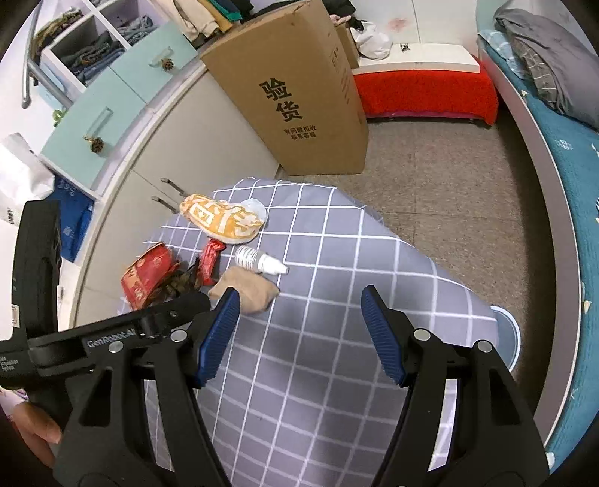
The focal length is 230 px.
Q: What distance separates point (435, 186) from the camera?
[A] 294.4cm
[B] 92.2cm
[C] 526.1cm
[D] 164.7cm
A: B
Q: Out of point (292, 72) and point (121, 202), which is closer in?
[A] point (121, 202)
[B] point (292, 72)
A: A
Q: Please compute the straight-line distance between point (292, 72) and point (223, 345).
[A] 42.9cm
[B] 84.7cm
A: B
Q: Guess how far point (256, 38) is from the lens.
[A] 54.4cm
[B] 30.9cm
[C] 17.6cm
A: A
